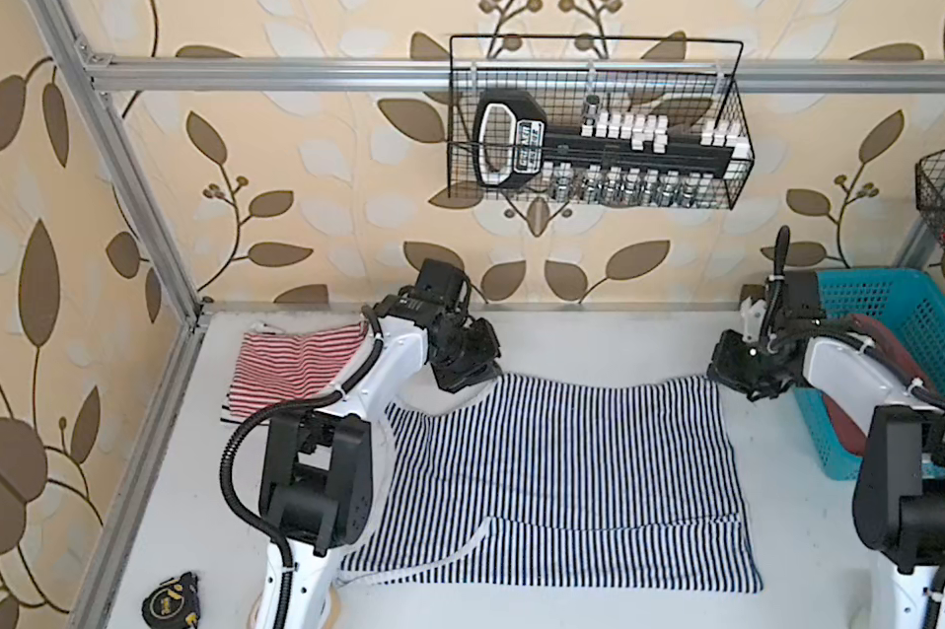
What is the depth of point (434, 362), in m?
0.94
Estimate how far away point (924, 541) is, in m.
0.61
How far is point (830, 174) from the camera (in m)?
1.06
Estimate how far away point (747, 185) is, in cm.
86.8
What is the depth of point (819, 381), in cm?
77.2
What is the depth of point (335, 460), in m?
0.66
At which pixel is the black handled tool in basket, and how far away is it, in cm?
(515, 146), 85.3 cm
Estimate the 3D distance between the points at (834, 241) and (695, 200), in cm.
39.3
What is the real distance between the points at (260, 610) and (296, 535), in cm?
7.6
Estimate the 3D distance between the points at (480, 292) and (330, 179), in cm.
31.4
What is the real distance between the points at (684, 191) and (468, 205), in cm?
35.2
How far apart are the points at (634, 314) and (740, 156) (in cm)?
40.7
